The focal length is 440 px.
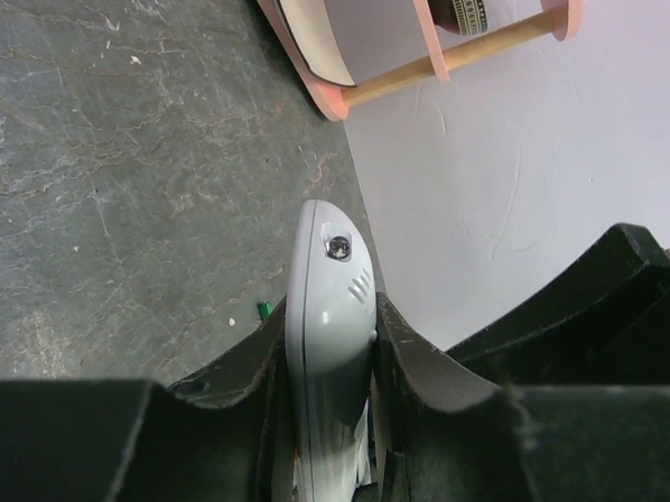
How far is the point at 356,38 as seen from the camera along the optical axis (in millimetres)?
764

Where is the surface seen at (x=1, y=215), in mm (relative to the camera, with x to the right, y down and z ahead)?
(-153, -16, 203)

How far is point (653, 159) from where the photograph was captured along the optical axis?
664mm

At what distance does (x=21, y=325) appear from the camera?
0.654 feet

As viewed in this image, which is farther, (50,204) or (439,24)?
(439,24)

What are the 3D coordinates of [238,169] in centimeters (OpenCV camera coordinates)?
(-8.9, -7.5, 40.7)

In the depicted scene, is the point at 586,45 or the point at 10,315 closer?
the point at 10,315

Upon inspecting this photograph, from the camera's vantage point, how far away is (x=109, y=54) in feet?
0.948

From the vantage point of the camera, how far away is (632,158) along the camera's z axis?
673 millimetres

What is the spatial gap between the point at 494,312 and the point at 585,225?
0.205m

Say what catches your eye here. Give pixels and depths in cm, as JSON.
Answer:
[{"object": "white remote control", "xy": [327, 315], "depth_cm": 10.0}]

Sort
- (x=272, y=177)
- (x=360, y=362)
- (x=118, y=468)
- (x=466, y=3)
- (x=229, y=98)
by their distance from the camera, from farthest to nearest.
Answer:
(x=466, y=3)
(x=272, y=177)
(x=229, y=98)
(x=360, y=362)
(x=118, y=468)

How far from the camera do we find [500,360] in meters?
0.162

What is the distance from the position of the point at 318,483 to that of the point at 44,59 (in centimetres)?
26.2

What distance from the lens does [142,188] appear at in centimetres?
28.9

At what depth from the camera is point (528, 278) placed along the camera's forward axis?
2.428 feet

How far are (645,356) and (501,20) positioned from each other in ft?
2.378

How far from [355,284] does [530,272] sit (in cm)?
71.3
